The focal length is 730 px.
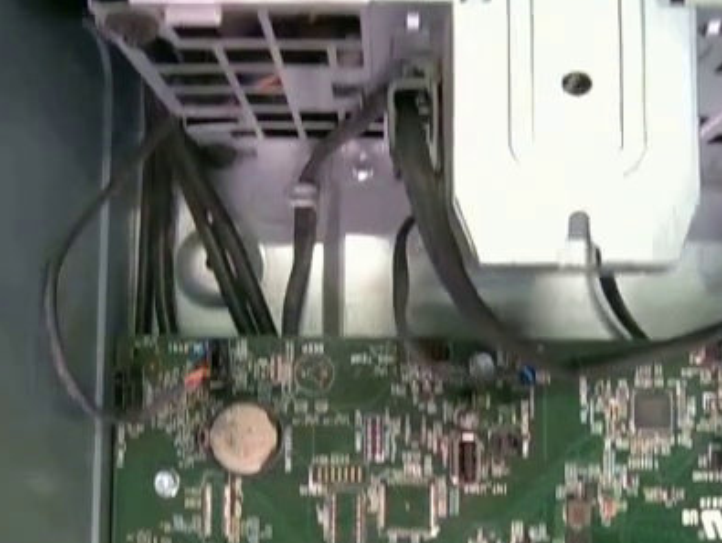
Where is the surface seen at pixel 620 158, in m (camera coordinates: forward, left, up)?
(0.142, -0.051, 0.022)

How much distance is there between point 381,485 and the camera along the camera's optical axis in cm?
21.3

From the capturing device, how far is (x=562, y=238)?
0.14 metres

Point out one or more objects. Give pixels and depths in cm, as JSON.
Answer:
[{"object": "round coin battery", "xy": [245, 432], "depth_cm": 21.1}, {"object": "metal drive cage", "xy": [573, 101], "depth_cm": 14.5}]

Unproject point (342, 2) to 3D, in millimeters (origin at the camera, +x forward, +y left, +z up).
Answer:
(154, 4, 54)

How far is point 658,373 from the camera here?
216 mm

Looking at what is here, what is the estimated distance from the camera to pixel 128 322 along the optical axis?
0.764 feet

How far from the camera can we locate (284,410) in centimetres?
21.8

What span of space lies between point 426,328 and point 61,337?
0.354 ft

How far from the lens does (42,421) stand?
180mm

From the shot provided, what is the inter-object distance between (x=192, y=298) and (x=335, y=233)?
0.05m

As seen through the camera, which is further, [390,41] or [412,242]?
[412,242]

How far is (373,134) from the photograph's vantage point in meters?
0.23

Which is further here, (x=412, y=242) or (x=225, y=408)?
(x=412, y=242)

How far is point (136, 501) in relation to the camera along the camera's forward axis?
0.21 metres

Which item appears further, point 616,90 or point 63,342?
point 63,342

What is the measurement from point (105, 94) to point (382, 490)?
0.473 ft

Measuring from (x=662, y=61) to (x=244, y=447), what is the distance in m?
0.15
